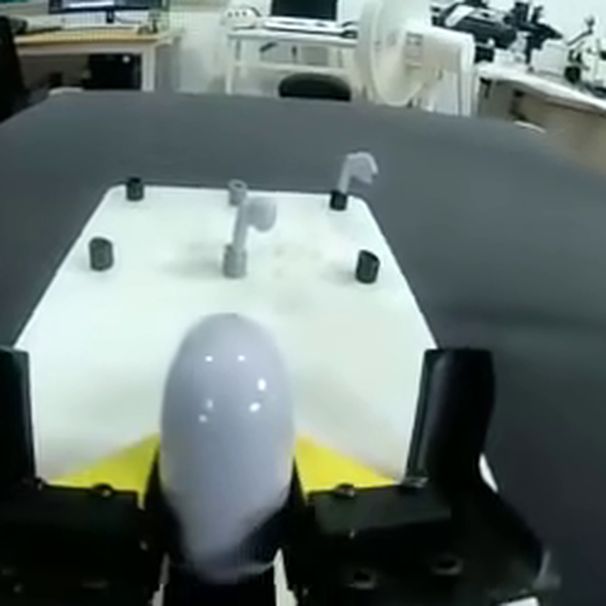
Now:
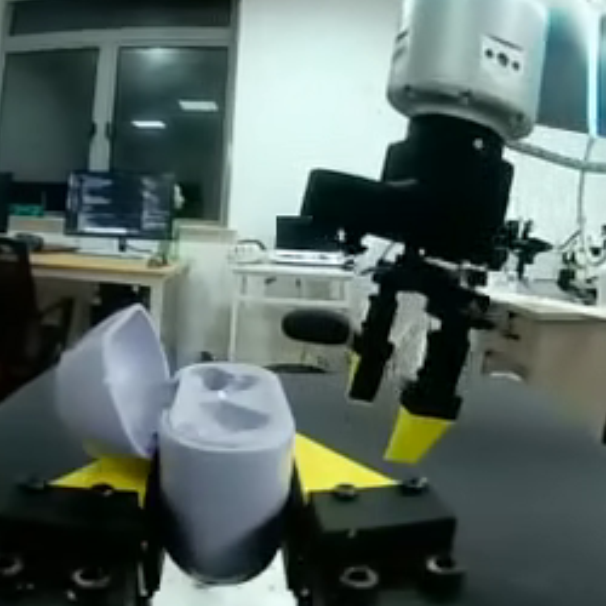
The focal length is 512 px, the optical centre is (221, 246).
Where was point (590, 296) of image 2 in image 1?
[600, 92]
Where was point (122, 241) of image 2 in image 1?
[109, 13]
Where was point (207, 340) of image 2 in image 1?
hidden
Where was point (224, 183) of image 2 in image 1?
out of view
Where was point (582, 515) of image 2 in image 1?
out of view
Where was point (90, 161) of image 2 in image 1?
out of view
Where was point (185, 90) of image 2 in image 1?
out of view
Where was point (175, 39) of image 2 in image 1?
out of view
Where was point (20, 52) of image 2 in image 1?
out of view
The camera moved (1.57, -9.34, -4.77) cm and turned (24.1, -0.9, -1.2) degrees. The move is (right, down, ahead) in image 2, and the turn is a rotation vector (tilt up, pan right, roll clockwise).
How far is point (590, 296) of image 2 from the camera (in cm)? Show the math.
In image 1: (600, 92)
Lens distortion: too large to triangulate
Estimated depth ≈ 149.0 cm
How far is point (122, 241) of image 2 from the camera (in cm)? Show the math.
In image 1: (109, 13)
Lens distortion: too large to triangulate
Estimated depth ≈ 263.9 cm
